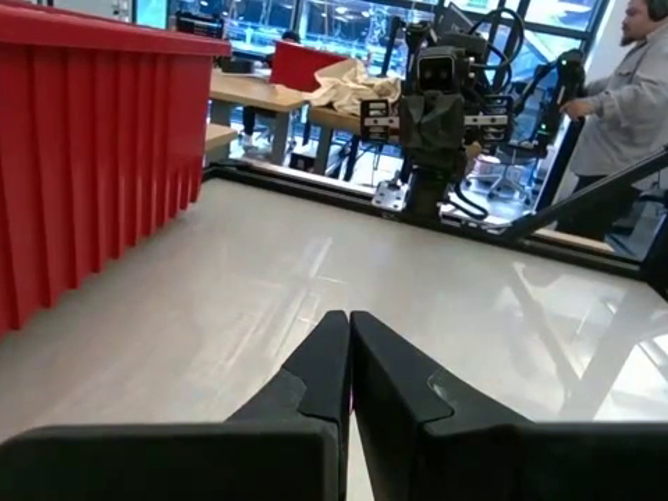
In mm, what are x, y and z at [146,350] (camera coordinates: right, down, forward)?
(-152, 81, 354)

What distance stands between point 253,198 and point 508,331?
44.7cm

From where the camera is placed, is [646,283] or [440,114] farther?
[646,283]

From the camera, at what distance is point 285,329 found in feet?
1.38

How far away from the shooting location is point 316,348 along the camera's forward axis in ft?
0.27

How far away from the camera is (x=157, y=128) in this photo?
43.3 cm

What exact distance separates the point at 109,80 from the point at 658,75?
7.630 feet

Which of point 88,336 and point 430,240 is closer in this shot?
point 88,336

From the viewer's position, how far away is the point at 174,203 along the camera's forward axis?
53.0 cm

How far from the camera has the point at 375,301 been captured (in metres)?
0.51

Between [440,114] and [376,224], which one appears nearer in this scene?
[440,114]

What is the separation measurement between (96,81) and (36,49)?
6.4 cm

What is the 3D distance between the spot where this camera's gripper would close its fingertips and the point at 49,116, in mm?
270

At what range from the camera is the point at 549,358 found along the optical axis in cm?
47.1

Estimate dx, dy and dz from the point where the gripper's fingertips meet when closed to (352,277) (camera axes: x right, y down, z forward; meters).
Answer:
(0.019, 0.013, 0.442)

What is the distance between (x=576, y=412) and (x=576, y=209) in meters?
0.44

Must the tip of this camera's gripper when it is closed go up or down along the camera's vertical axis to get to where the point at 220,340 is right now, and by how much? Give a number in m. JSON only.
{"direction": "down", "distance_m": 0.058}

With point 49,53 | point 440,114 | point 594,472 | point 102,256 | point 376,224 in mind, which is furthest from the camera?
point 376,224

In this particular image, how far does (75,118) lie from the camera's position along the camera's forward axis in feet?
0.99

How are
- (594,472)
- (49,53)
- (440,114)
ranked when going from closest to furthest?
(594,472), (49,53), (440,114)

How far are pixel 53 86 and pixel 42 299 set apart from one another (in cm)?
15.0

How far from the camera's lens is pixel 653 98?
1.97 meters

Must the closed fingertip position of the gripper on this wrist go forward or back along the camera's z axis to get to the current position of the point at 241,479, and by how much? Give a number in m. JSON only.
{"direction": "back", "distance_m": 0.074}

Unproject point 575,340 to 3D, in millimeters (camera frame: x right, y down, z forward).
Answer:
(269, 100, 517)

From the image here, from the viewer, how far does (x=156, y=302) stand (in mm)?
416

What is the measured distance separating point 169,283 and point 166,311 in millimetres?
52

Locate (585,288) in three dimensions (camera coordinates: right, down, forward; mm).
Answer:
(359, 55, 666)
